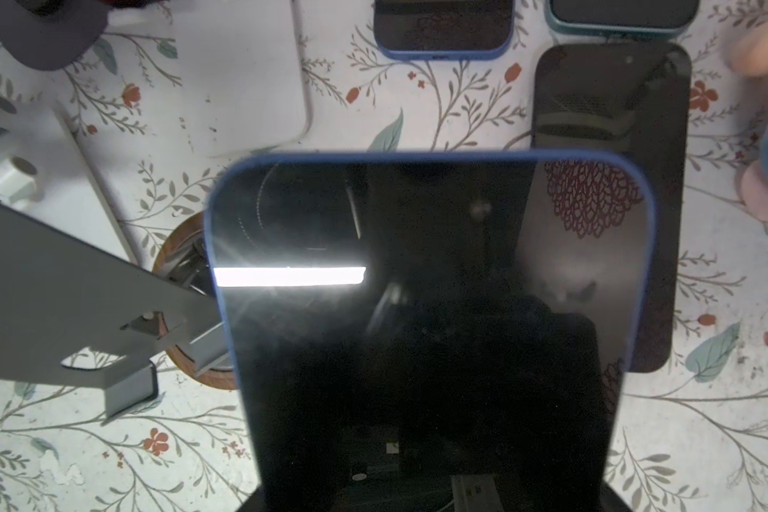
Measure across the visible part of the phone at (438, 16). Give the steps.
True span: about 7.0 cm
Edge pixels: (374, 16), (513, 16)
Span in the image = 513 - 374 = 139 px
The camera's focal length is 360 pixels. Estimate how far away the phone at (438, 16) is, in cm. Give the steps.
Distance from the camera = focal length * true span / span in the image = 360 * 7.0 / 139 = 18.1 cm
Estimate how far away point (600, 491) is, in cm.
8.0
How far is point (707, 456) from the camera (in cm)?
18.1
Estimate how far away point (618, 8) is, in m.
0.172
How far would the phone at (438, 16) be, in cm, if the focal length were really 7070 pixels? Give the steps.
Distance from the camera = focal length * true span / span in the image = 7070 * 7.0 / 139 = 356.0 cm
